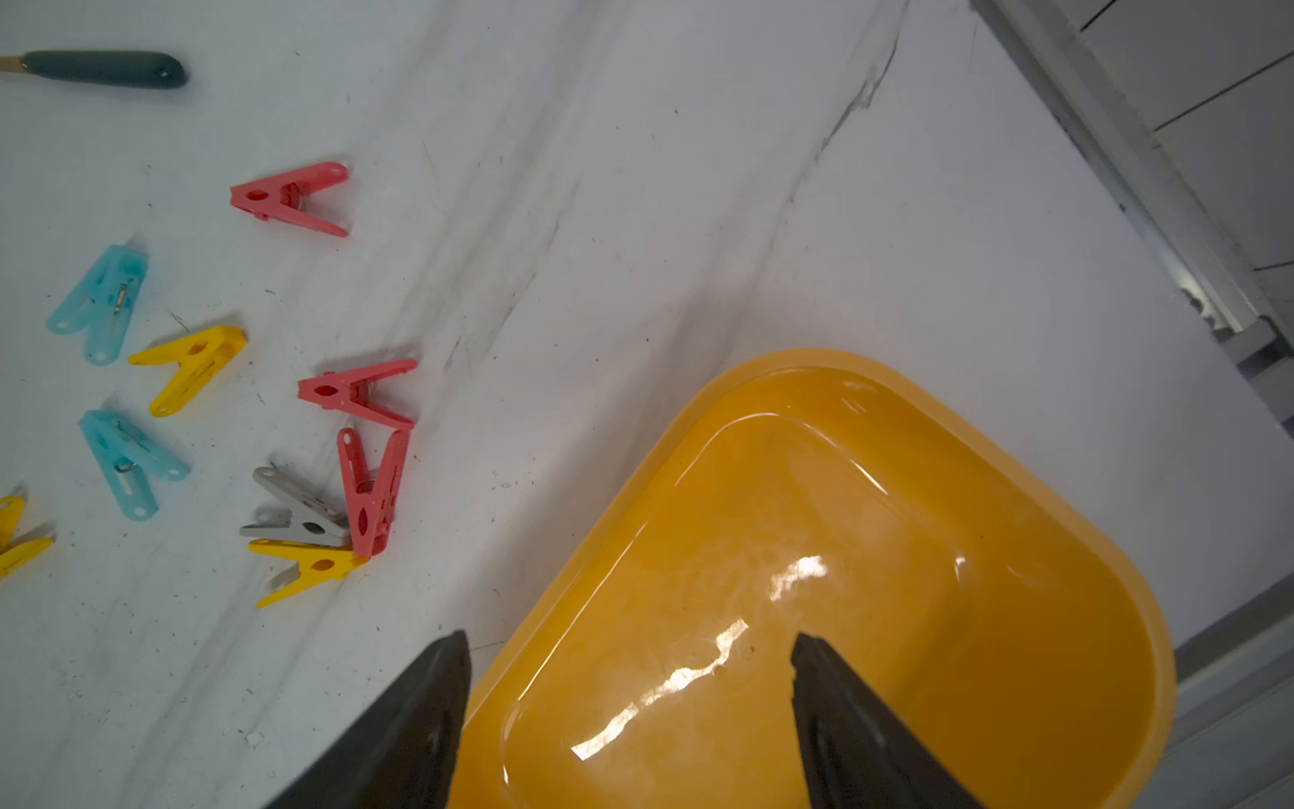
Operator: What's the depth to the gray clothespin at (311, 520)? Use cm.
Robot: 21.2
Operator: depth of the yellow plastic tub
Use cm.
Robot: 20.0
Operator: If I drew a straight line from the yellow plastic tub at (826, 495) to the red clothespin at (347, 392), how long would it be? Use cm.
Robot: 22.2
